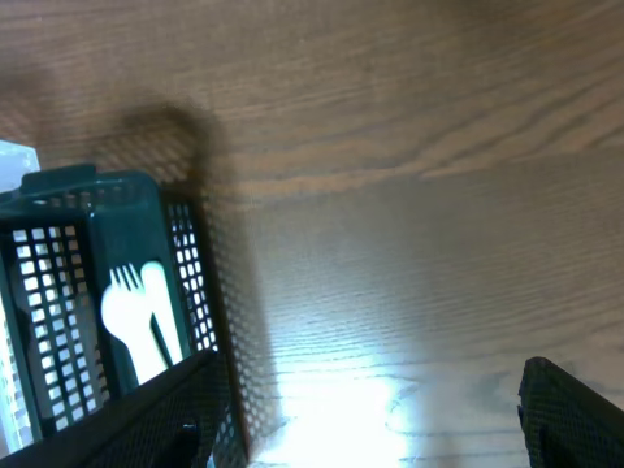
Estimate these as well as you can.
If the end effector travels 0.1 meters straight along where it's pointed, does it stop short of the fork at (124, 307)? (yes/no)
yes
Which way should I jog the tool to line it up with the fork at (124, 307), left or right?
left
